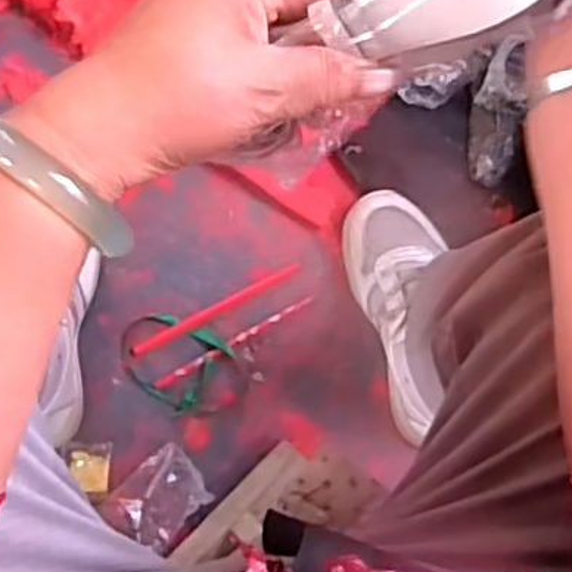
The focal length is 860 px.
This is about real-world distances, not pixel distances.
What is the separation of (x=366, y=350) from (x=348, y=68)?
0.538 meters

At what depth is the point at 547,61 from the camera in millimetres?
328

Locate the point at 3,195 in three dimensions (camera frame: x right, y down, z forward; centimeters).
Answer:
(-9.4, -3.0, 28.3)

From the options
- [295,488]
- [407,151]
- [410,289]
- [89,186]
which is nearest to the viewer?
[89,186]

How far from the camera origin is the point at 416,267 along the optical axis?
781mm

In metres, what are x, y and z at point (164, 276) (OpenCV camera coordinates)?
(-0.118, -0.009, 0.832)

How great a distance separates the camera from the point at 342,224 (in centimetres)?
84.4

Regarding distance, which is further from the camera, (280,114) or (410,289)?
(410,289)

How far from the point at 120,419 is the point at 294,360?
0.176 meters

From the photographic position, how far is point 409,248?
792 millimetres

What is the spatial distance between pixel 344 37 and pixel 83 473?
602 millimetres

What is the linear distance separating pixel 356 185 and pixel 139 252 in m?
0.222

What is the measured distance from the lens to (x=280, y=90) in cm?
30.4

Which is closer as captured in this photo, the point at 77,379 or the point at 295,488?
the point at 295,488

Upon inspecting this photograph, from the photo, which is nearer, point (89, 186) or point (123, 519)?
point (89, 186)

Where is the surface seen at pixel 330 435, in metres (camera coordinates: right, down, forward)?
(0.043, 0.143, 0.832)

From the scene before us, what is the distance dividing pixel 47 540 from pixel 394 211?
493mm

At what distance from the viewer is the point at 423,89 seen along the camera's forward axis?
2.757ft

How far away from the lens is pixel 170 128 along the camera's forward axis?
292mm

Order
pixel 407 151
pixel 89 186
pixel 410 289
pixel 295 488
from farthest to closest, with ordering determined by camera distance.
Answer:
pixel 407 151 > pixel 410 289 > pixel 295 488 > pixel 89 186

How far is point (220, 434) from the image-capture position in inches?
32.81

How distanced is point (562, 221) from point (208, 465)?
22.18 inches

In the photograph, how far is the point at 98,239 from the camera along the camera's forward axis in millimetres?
302
